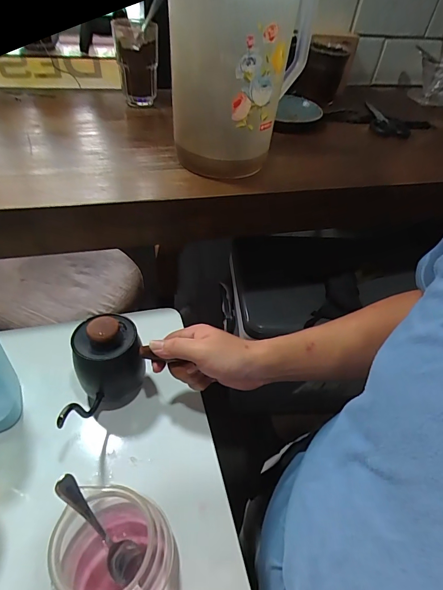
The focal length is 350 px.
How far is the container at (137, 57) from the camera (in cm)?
63.9
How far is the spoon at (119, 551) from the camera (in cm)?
30.0
